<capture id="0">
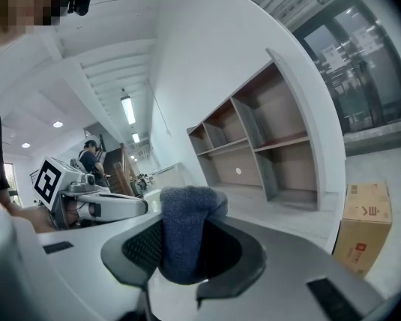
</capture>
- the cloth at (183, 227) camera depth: 8 cm
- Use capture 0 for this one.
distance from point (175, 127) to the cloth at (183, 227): 171 cm
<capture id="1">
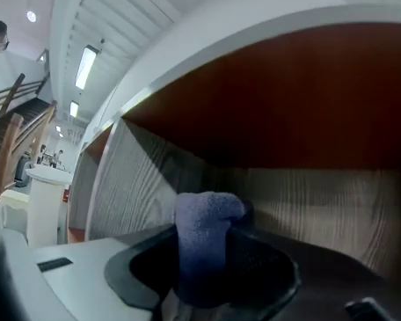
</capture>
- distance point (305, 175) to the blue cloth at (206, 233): 12 cm
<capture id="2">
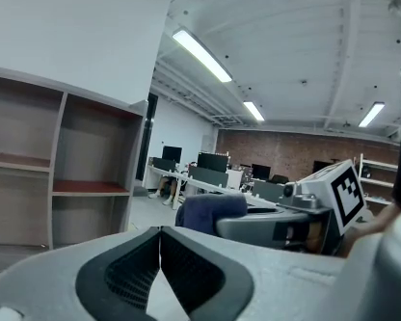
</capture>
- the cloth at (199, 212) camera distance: 16 cm
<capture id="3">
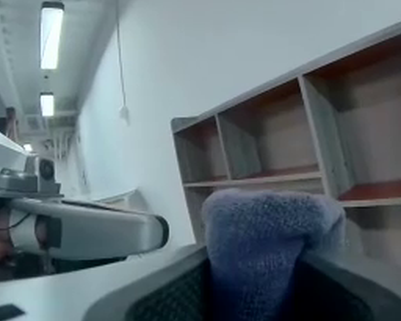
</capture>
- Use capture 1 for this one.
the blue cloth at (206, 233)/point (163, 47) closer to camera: the blue cloth at (206, 233)
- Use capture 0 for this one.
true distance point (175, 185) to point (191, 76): 151 cm
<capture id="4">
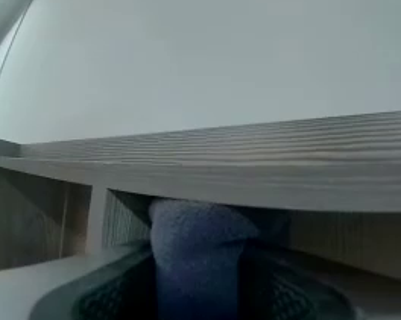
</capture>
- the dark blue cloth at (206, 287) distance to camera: 8 cm
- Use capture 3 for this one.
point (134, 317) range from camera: 6 cm
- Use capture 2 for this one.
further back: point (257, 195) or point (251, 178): point (251, 178)
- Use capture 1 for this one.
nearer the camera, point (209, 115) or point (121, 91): point (209, 115)
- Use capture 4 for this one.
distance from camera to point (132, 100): 32 cm
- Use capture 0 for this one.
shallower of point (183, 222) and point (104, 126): point (183, 222)
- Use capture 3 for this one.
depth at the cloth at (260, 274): 8 cm
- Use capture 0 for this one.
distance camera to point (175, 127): 165 cm
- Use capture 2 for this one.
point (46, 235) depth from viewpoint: 31 cm
